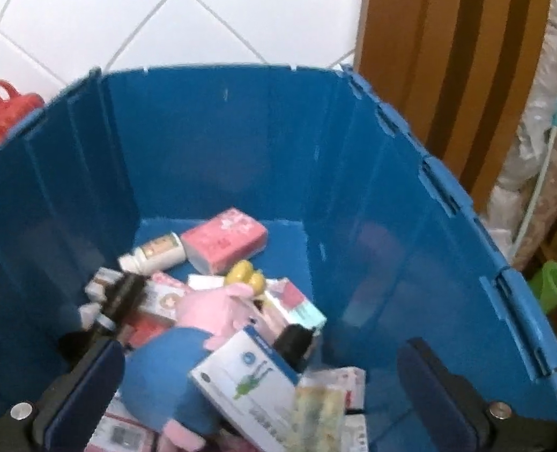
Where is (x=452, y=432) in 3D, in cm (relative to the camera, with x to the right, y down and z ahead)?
(4.7, 5.3, 6.5)

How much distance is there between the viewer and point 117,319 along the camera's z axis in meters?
0.33

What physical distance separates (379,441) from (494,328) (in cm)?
16.0

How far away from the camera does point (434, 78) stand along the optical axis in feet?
2.13

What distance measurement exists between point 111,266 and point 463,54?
0.84 meters

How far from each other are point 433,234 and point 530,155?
786 millimetres

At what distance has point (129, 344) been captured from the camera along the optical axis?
0.35 metres

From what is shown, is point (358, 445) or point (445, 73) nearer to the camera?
point (358, 445)

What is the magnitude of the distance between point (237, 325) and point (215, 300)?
0.117 feet

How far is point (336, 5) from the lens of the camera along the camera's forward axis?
66.9 cm

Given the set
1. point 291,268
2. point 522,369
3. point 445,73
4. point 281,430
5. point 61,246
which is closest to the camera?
point 522,369

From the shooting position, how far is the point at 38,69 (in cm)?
68.8

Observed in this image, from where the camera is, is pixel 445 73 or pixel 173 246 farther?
pixel 445 73

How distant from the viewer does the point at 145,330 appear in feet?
1.20

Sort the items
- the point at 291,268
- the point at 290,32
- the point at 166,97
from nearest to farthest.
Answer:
the point at 166,97 → the point at 291,268 → the point at 290,32

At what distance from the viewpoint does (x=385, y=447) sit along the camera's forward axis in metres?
0.22

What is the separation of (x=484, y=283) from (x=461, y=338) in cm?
3.9

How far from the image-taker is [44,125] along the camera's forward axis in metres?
0.29

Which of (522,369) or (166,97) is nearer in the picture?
(522,369)

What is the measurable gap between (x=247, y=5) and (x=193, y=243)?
1.930ft

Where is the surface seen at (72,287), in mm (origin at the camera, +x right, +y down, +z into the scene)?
(-254, 74, 345)

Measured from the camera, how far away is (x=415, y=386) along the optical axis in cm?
9.0

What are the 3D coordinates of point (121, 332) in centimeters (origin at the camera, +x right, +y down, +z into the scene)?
(-18.3, 12.3, 34.1)
